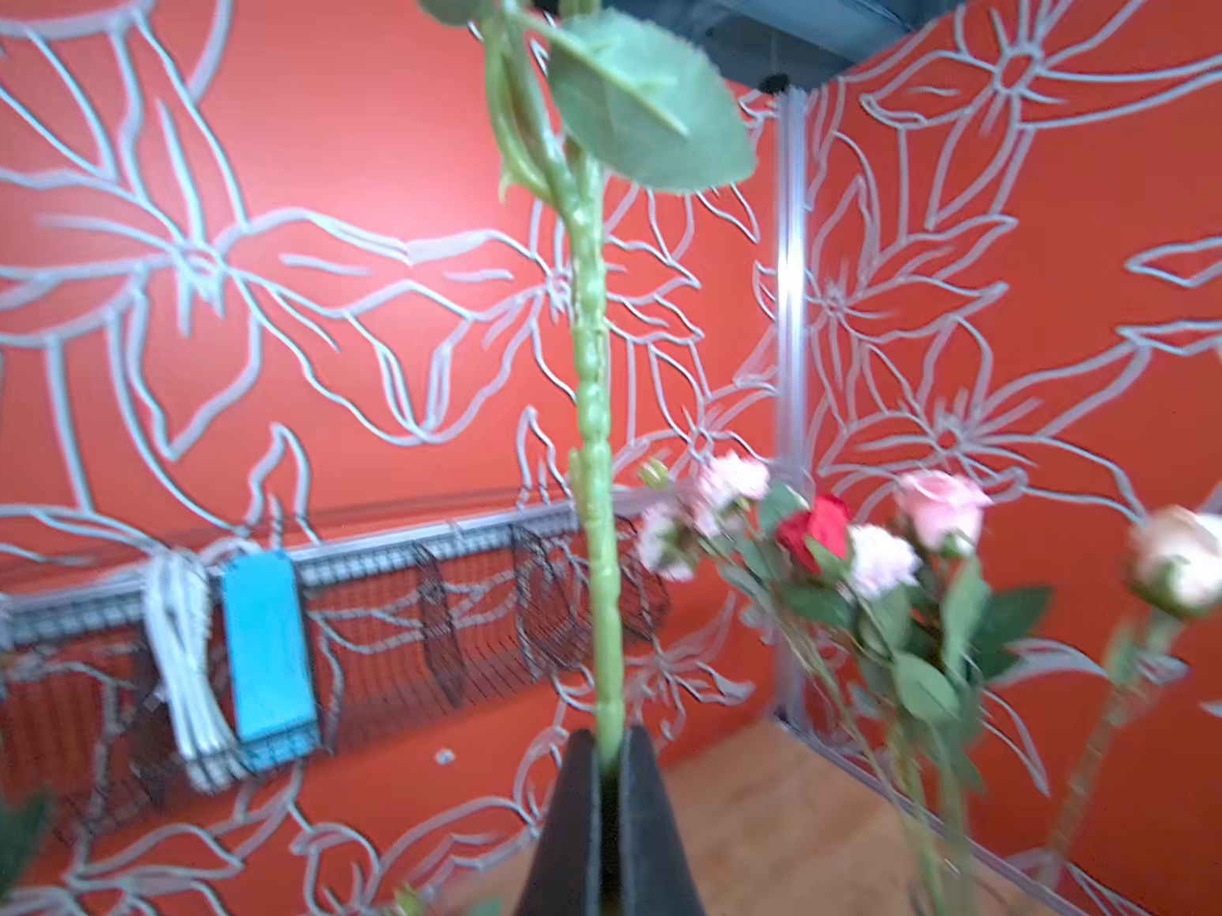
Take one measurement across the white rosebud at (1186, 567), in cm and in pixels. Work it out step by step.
Actual size ≈ 5.6 cm
Edges: (1178, 615), (1197, 514)
Apparent size = sqrt((1197 - 1178)^2 + (615 - 514)^2) = 103 px
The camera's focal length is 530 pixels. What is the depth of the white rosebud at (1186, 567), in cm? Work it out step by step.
Depth = focal length * actual size / apparent size = 530 * 5.6 / 103 = 28.8 cm
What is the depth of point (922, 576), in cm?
41.7
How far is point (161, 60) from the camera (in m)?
0.441
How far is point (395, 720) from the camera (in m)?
0.594
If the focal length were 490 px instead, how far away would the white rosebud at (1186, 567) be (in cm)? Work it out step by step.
Depth = focal length * actual size / apparent size = 490 * 5.6 / 103 = 26.6 cm
